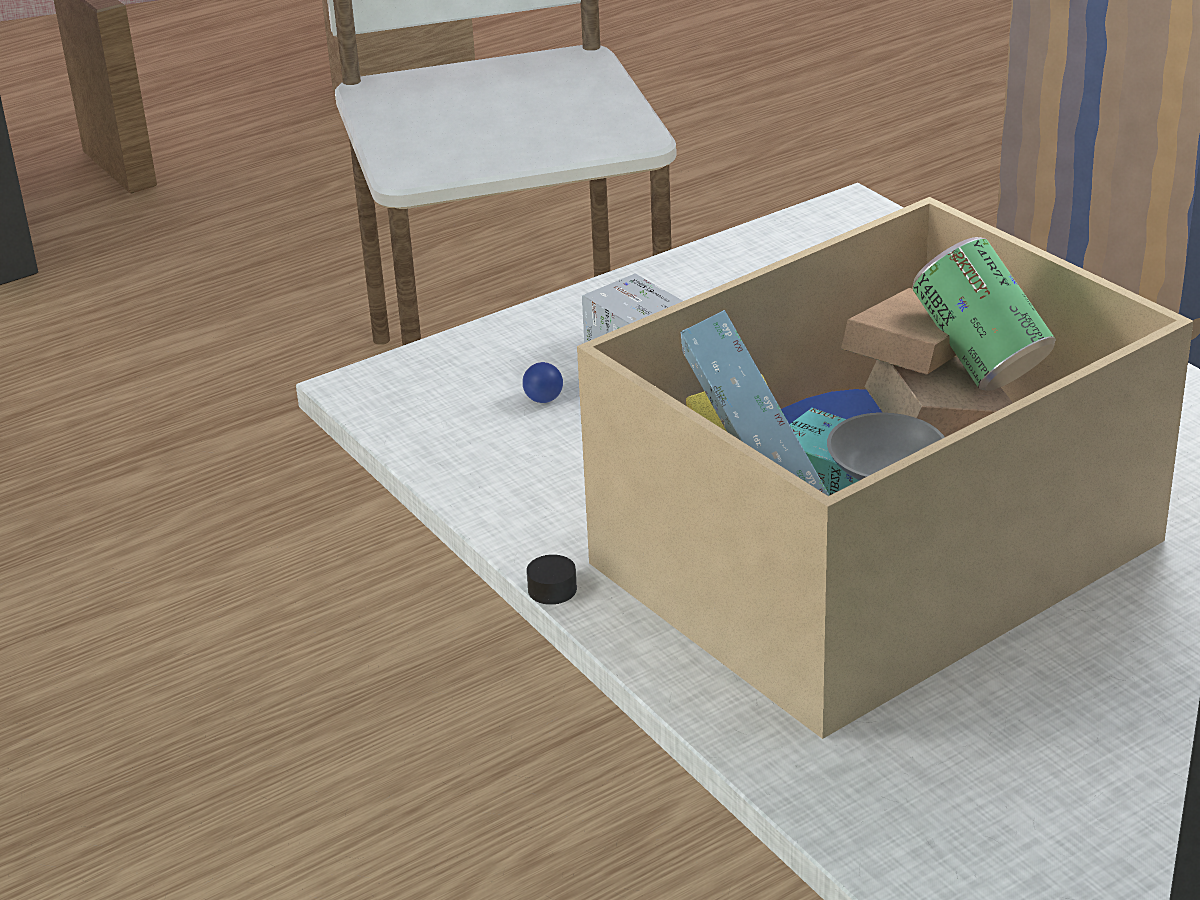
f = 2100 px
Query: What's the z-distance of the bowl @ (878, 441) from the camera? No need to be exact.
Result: 1.7 m
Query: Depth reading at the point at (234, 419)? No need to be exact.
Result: 3.3 m
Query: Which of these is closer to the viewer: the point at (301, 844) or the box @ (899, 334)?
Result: The box @ (899, 334)
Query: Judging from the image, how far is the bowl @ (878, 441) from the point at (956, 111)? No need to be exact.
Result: 2.5 m
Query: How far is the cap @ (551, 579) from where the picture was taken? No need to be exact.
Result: 1.8 m
